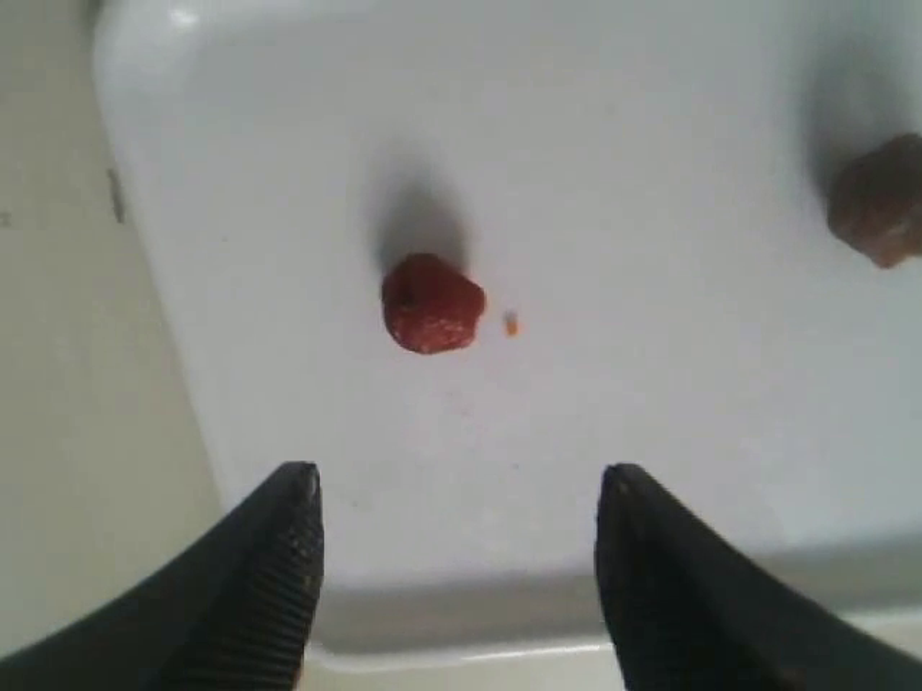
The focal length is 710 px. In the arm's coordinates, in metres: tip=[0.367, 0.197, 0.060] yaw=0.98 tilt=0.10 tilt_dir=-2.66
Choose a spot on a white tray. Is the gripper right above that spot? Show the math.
White tray: at (615, 157)
Spot straight below the gripper: (477, 352)
Error right in the image ≈ 0.032 m
Error up in the image ≈ 0.053 m
Image right, in the arm's axes = (cos(yaw), sin(yaw)) = (cos(0.98), sin(0.98)) = (0.557, 0.830)
Image up, in the arm's axes = (-sin(yaw), cos(yaw)) = (-0.830, 0.557)
Move = error right · image right + error up · image up = 0.032 · (0.557, 0.830) + 0.053 · (-0.830, 0.557) = (-0.026, 0.056) m
New position = tip + move = (0.367, 0.197) + (-0.026, 0.056) = (0.341, 0.253) m
Length of the move = √((-0.026)² + 0.056²) = 0.062 m
Lined up (within 0.02 m)? 0.062 ≥ 0.02, so no
